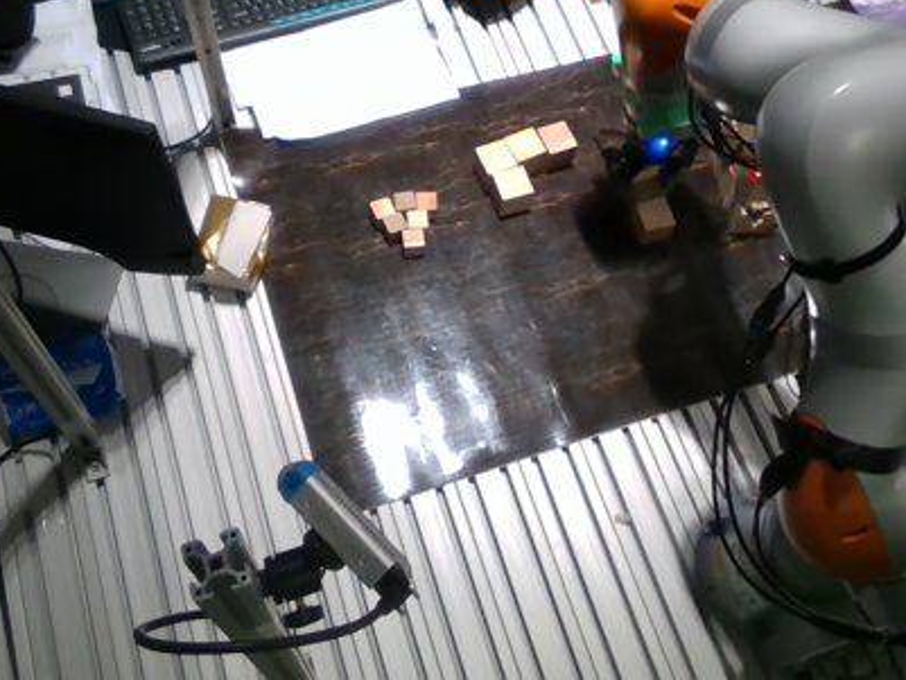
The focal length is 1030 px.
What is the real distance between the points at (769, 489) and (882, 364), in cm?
18.2
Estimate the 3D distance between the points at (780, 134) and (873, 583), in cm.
44.0
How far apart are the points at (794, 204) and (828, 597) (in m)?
0.394
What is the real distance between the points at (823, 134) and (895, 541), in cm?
39.2
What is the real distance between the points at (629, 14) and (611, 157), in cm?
28.6
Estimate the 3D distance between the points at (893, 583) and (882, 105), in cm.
45.6
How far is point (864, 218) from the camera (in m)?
0.858
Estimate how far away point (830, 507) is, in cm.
95.0
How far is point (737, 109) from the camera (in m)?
1.029
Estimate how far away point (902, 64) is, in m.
0.848
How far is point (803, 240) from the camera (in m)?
0.896
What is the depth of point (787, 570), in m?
1.002
